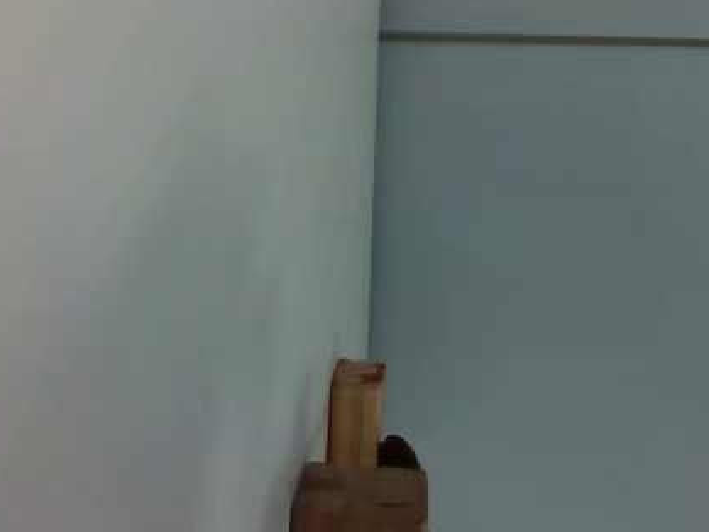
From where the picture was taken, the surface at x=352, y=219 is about 39cm away.
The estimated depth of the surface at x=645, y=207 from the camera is 50cm.
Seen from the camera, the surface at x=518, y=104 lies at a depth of 50cm.
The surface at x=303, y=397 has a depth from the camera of 26cm.
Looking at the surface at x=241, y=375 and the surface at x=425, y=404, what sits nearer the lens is the surface at x=241, y=375.
